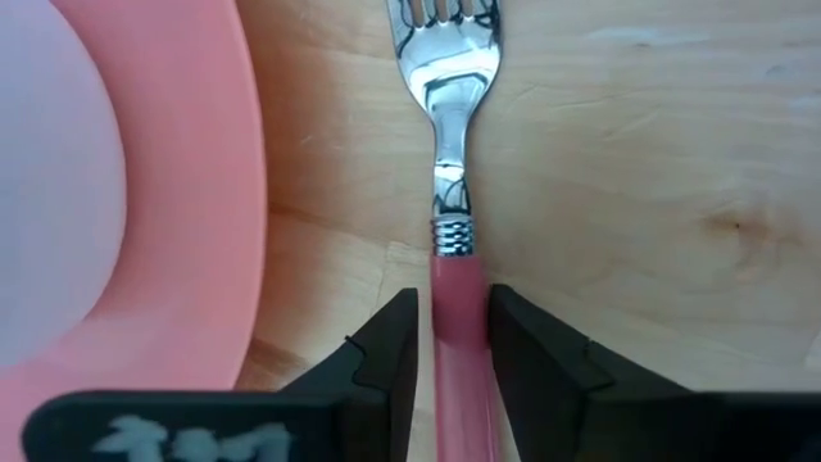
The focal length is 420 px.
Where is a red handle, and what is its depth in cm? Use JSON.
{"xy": [466, 380], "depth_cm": 9.6}
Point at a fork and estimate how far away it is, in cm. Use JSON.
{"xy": [449, 46], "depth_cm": 8.8}
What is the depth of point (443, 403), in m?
0.10
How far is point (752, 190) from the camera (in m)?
0.08
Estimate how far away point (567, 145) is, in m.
0.09
